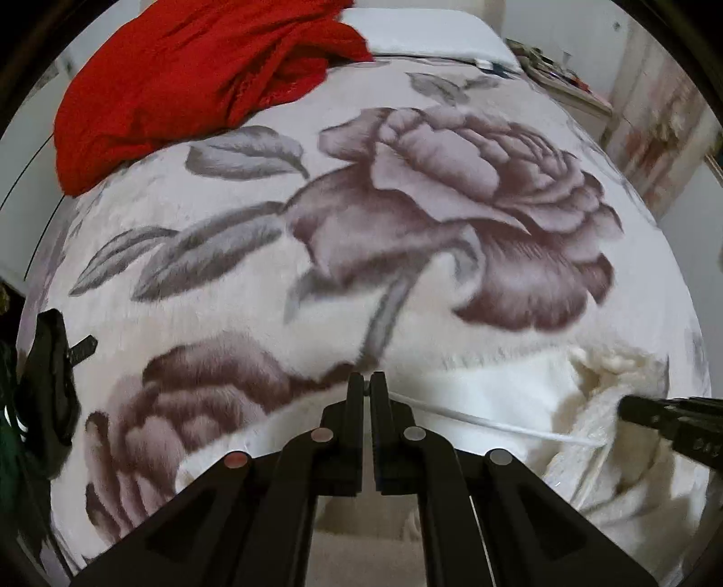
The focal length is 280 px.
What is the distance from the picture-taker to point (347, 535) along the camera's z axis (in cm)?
14.7

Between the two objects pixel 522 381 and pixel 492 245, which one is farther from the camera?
pixel 492 245

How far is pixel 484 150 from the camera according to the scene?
321 mm

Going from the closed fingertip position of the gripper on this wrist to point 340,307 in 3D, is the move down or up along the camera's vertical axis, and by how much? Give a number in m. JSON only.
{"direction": "up", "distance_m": 0.034}

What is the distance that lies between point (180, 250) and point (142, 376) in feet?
0.470

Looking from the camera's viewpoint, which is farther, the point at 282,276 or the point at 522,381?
the point at 282,276

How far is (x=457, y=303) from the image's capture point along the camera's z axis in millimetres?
225

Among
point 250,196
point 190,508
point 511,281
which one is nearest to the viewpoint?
point 190,508

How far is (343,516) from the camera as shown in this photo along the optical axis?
0.504ft

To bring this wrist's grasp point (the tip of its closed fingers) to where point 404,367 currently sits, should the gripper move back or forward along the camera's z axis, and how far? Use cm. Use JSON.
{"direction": "forward", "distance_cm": 7.3}

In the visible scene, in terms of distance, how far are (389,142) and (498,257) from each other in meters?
0.214

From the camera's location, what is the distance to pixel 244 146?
0.337 m

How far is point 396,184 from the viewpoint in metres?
0.288

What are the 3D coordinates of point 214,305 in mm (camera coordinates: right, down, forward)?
(-137, -1, 227)

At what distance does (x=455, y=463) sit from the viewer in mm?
63

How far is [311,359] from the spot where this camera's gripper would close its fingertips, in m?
0.087

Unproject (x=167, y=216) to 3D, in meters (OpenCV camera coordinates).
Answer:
(-0.257, -0.117, 0.281)

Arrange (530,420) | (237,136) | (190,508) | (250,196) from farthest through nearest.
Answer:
1. (237,136)
2. (250,196)
3. (530,420)
4. (190,508)

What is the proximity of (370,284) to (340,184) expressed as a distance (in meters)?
0.135

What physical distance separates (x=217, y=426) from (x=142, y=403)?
89mm

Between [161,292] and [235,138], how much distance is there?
0.925 ft

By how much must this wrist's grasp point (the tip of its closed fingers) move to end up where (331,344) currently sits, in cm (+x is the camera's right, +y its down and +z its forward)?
(-2.5, -0.5, 8.2)

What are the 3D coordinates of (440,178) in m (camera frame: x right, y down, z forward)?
(0.090, -0.150, 0.292)

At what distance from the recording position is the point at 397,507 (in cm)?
15.6

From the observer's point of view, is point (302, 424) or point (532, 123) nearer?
point (302, 424)

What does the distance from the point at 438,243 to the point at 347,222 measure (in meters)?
0.091

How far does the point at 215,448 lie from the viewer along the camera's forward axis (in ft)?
0.568
